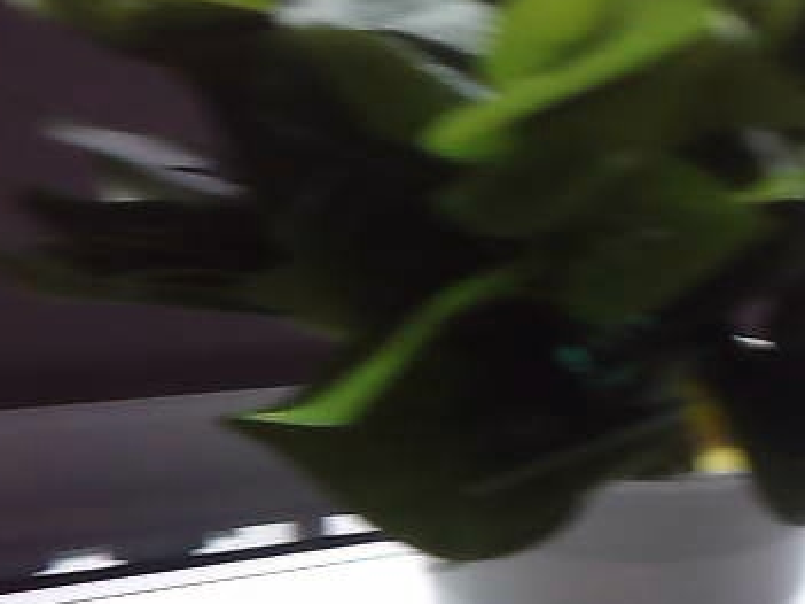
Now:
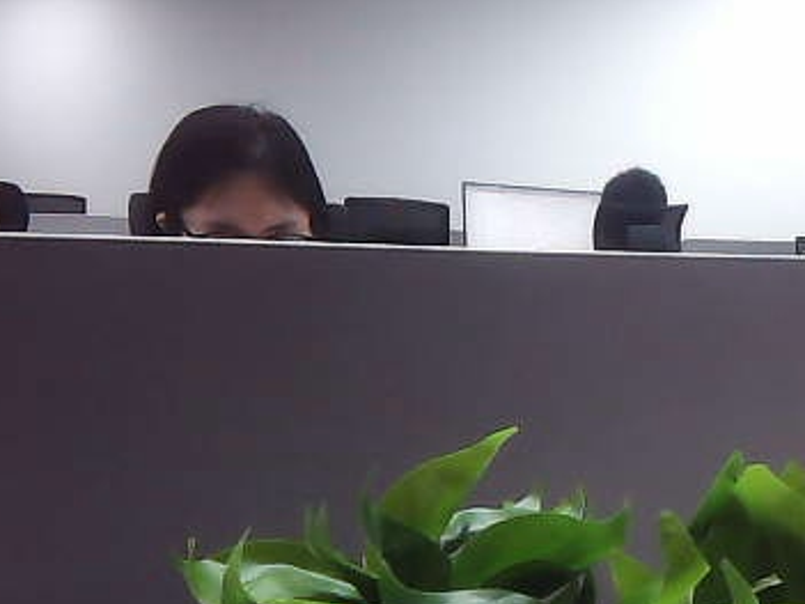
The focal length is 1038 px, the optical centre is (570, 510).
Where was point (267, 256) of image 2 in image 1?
out of view
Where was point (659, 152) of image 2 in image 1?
out of view
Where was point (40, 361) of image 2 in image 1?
out of view
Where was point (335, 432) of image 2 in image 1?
hidden
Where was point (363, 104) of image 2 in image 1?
out of view
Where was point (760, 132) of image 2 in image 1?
out of view
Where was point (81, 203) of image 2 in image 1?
out of view
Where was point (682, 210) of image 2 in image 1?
out of view
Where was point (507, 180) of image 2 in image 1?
out of view
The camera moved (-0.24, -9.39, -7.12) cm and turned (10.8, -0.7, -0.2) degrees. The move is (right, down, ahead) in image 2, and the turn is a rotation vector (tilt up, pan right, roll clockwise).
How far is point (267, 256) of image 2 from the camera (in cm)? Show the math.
Match in image 1: out of view, so can't triangulate
Depth ~ 60.1 cm
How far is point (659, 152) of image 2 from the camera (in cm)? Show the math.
Match in image 1: out of view, so can't triangulate
Depth ~ 463.2 cm
